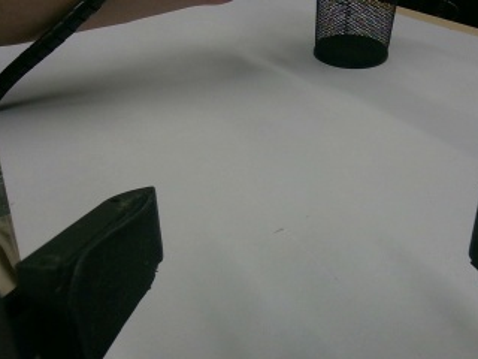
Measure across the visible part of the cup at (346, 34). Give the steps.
Actual size ≈ 7.6 cm
Opposite edges: (315, 34), (390, 34)
Apparent size = 390 - 315 = 75 px
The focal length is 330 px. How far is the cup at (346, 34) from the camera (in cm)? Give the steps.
Depth = focal length * actual size / apparent size = 330 * 7.6 / 75 = 33.4 cm
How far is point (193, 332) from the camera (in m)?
0.145
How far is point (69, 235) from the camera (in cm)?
6.2
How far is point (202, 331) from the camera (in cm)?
14.5
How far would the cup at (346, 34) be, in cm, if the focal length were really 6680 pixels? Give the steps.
Depth = focal length * actual size / apparent size = 6680 * 7.6 / 75 = 676.9 cm
